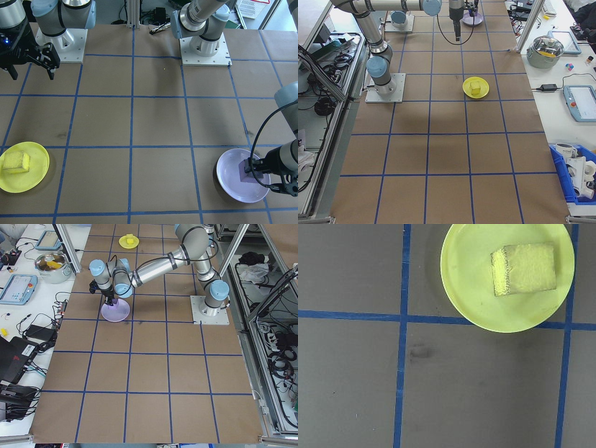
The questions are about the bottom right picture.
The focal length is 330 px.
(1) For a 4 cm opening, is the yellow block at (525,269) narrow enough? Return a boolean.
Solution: False
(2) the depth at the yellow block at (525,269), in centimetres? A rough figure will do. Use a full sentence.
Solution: The distance between the camera and the yellow block at (525,269) comes out to 41 cm.
